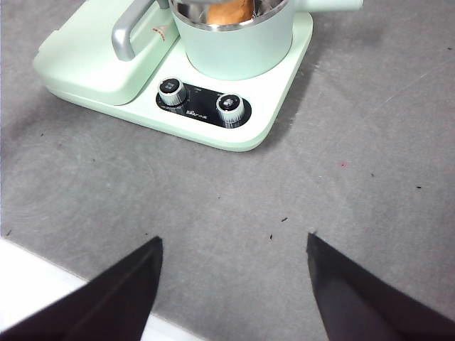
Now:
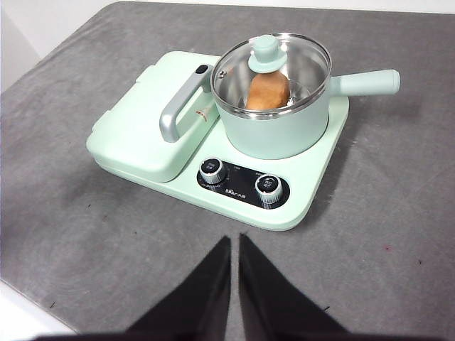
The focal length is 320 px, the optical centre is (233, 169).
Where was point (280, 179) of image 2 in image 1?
[242, 98]
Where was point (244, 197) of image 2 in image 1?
[205, 117]
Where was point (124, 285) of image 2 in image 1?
[84, 210]
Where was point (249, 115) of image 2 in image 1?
[211, 26]
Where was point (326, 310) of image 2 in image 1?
[284, 221]
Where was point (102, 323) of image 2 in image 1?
[63, 246]
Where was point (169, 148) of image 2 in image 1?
[124, 67]
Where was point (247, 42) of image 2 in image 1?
out of view
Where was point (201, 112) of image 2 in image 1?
[158, 30]
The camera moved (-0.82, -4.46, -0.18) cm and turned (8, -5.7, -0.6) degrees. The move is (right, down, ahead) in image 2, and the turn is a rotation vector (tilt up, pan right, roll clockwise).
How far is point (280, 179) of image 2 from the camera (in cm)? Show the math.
Same point in image 1: (242, 98)
Lens distortion: small
Corrected for the turn = (242, 98) rotated by (-8, 5.7, 0.6) degrees = (274, 144)
Disparity in y = 144 - 179 = -35 px
Pixels from centre = 144 - 169 = -25 px
Depth = (focal length * move down - pixels from centre * move ahead) / disparity = (320 * (-4.46) - (-25) * (-0.18)) / (-35) = (-1427.2 - 4.5) / (-35) = -1431.7 / (-35) = 40.9 cm
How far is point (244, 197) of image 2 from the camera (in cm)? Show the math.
Same point in image 1: (205, 117)
Lens distortion: small
Corrected for the turn = (205, 117) rotated by (-8, 5.7, 0.6) degrees = (237, 162)
Disparity in y = 162 - 197 = -35 px
Pixels from centre = 162 - 169 = -7 px
Depth = (focal length * move down - pixels from centre * move ahead) / disparity = (320 * (-4.46) - (-7) * (-0.18)) / (-35) = (-1427.2 - 1.26) / (-35) = -1428.46 / (-35) = 40.8 cm
